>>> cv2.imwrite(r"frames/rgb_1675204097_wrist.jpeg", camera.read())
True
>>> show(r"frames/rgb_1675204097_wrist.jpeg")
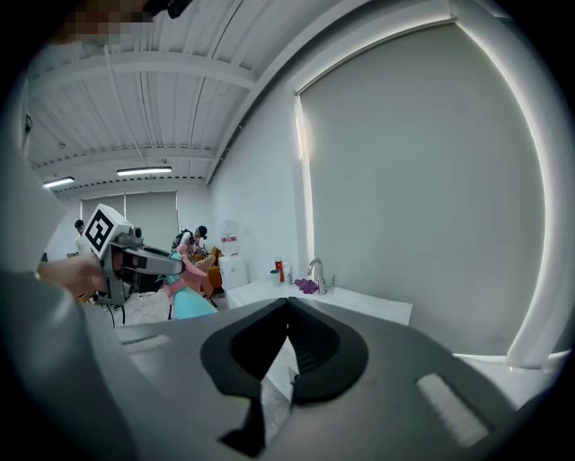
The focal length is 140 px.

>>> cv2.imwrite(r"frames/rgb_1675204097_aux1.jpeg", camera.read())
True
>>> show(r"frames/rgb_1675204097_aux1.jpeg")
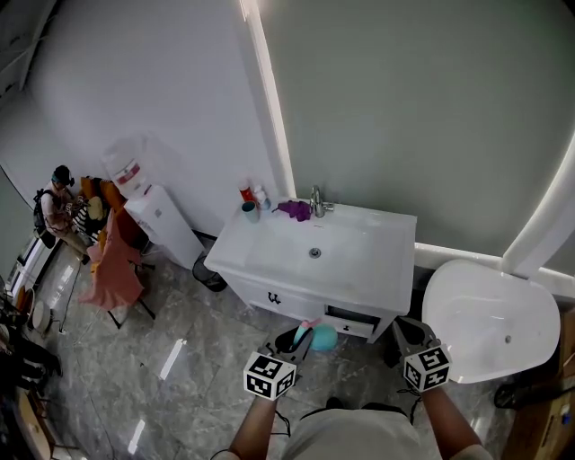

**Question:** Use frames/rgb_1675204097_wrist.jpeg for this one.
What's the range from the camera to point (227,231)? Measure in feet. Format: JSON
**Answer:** {"answer_ft": 5.4}

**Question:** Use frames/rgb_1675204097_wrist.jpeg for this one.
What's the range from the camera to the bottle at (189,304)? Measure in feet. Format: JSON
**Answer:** {"answer_ft": 0.6}

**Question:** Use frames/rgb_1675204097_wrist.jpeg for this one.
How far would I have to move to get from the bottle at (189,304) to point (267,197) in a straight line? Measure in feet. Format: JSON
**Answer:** {"answer_ft": 4.0}

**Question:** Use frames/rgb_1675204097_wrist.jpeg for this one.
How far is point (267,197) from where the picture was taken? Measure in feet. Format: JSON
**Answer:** {"answer_ft": 4.3}

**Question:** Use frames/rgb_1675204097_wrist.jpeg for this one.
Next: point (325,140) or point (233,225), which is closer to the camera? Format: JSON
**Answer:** {"answer": "point (325,140)"}

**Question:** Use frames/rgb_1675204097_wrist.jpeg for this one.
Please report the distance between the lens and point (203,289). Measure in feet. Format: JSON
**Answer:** {"answer_ft": 5.3}

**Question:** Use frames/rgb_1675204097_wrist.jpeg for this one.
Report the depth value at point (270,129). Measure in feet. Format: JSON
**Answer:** {"answer_ft": 3.9}

